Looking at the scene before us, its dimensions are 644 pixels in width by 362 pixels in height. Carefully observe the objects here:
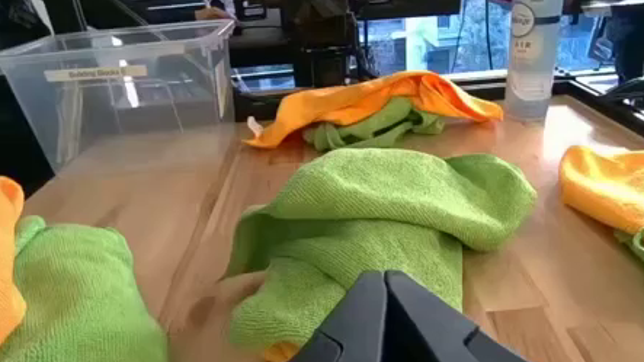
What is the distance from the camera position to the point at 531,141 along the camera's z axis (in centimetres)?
56.8

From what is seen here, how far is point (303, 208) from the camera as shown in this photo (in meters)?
0.28

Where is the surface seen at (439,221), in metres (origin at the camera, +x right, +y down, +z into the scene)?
(0.078, 0.027, 0.308)

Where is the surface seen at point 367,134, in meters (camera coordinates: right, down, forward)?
(0.055, -0.056, 0.574)

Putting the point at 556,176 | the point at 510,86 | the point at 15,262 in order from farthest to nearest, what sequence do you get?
the point at 510,86 > the point at 556,176 > the point at 15,262

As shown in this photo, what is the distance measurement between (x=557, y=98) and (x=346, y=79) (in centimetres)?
32.5

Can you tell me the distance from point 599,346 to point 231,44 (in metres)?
0.98

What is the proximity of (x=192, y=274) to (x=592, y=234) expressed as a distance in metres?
0.33

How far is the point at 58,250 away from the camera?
34.6 centimetres

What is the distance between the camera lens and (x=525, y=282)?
1.083 ft

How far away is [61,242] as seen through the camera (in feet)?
1.19

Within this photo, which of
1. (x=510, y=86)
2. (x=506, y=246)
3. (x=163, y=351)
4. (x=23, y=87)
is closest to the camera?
(x=163, y=351)

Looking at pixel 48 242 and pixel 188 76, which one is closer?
pixel 48 242

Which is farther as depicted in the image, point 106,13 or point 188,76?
point 106,13

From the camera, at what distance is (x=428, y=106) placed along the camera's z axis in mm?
609

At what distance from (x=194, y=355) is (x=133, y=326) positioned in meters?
0.04

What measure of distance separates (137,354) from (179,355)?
0.04 meters

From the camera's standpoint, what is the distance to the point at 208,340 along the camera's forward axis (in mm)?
311

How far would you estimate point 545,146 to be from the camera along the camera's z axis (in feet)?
1.81

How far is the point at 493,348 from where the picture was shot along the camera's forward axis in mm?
66

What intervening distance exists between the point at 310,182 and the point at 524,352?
16.5cm

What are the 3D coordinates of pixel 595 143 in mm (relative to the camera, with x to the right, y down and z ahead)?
(324, -45, 545)

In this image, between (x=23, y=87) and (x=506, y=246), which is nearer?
(x=506, y=246)
